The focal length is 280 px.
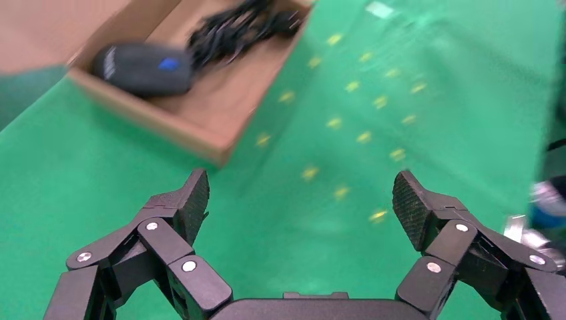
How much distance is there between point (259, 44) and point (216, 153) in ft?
0.55

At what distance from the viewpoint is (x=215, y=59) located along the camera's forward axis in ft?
1.12

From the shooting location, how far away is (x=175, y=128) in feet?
0.88

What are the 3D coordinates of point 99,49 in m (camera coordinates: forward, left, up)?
(0.298, 0.184, 0.114)

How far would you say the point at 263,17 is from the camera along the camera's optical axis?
14.36 inches

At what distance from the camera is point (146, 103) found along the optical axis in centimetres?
30.9

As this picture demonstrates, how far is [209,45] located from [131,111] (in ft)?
0.39

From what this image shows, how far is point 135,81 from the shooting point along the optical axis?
29.3 centimetres

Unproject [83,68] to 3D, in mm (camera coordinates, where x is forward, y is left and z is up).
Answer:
(290, 195, 91)

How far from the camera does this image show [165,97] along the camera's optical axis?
1.036 feet

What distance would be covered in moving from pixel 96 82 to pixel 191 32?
127 mm

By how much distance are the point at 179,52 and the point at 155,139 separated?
0.318ft

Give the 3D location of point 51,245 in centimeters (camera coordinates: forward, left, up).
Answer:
(25.2, 19.6, -7.4)

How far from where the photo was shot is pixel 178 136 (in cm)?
28.1

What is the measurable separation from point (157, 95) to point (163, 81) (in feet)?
0.07

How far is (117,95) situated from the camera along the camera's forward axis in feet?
0.88

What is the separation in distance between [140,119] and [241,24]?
169 mm

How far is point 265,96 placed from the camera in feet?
1.10
